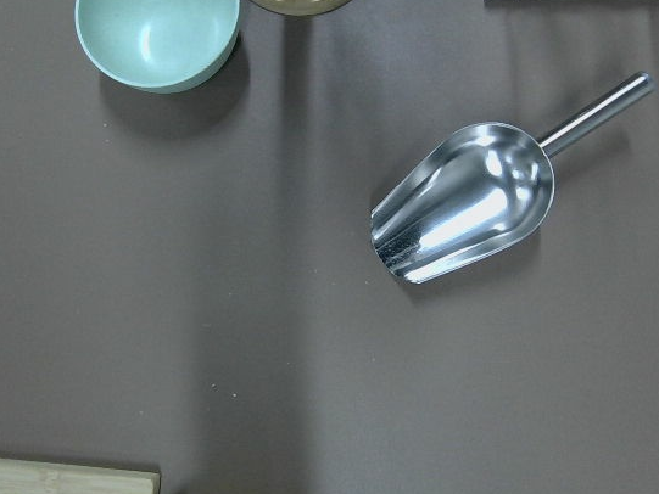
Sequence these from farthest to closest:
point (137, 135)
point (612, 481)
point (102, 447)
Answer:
point (137, 135)
point (102, 447)
point (612, 481)

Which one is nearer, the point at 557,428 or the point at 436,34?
the point at 557,428

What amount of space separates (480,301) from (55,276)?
1.187 ft

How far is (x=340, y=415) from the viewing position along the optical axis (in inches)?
17.95

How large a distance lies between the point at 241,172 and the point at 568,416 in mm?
334

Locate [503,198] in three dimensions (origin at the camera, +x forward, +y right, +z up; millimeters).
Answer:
(446, 138, 38)

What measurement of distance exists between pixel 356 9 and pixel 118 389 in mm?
387

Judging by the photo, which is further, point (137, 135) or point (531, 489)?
point (137, 135)

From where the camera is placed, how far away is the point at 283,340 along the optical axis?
0.467m

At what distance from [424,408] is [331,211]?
179mm

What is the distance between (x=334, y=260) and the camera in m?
0.472

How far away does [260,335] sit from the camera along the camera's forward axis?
468 mm

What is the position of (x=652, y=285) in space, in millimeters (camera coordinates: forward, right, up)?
(453, 260, -31)

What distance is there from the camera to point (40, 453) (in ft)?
1.531

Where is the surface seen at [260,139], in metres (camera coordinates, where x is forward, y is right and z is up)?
(0.490, -0.060, 0.094)

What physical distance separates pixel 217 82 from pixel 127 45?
8.2 centimetres

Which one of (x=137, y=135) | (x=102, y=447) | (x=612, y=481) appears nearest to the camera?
(x=612, y=481)

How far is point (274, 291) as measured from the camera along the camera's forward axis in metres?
0.472

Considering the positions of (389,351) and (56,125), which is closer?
(389,351)

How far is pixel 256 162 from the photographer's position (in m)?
0.488

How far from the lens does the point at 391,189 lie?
1.566 ft

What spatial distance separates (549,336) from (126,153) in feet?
1.282

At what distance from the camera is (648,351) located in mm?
447
